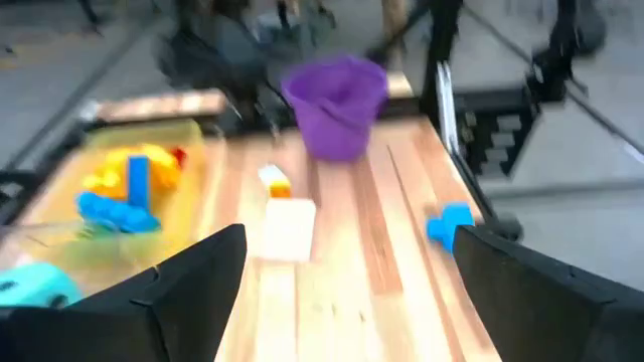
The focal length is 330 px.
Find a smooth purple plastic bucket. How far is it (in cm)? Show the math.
Location: (334, 89)
Edge pixels: (330, 60), (350, 160)
Size in pixels = √((350 - 330)² + (160 - 60)²) = 102 px
Real size ≈ 17.7 cm
Depth = focal length × real size / size in pixels = 330 × 17.7 / 102 = 57.3 cm
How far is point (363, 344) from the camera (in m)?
0.35
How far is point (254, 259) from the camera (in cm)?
44.0
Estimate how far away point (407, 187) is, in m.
0.52
